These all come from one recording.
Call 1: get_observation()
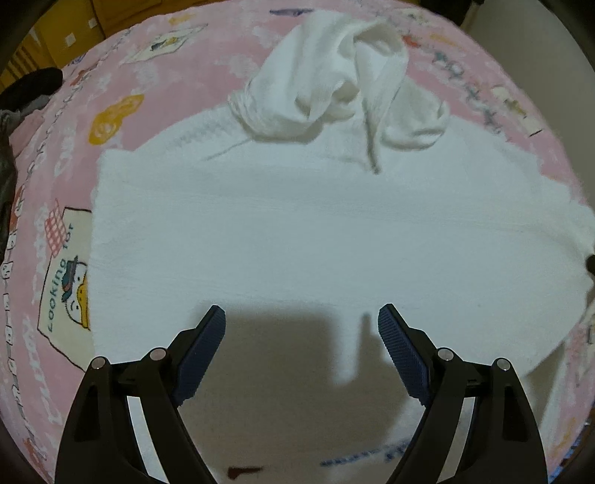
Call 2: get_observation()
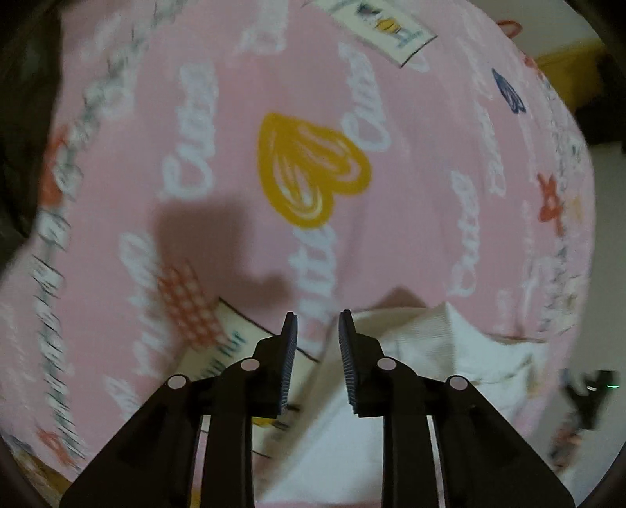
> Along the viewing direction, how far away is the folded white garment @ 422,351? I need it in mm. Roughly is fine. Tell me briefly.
About 215 mm from the camera.
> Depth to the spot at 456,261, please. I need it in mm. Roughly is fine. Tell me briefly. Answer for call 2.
271 mm or so.
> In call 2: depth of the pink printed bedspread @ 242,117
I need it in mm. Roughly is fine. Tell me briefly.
It's about 203 mm away.
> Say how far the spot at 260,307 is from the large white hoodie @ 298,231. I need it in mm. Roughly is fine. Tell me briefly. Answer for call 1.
Just about 59 mm.
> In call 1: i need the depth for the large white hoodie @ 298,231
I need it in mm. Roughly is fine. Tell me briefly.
I'd say 164 mm.
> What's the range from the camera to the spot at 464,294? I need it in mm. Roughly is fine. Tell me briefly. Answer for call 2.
I'd say 276 mm.
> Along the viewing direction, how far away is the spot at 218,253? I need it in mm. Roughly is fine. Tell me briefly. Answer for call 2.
Looks like 212 mm.
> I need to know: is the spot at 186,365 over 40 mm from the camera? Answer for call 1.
Yes
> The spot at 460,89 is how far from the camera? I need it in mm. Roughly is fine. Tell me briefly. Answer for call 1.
Looks like 263 mm.
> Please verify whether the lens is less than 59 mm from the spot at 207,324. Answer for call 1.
No
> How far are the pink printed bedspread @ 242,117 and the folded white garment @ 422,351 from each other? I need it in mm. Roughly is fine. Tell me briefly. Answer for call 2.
Around 299 mm, point to point.
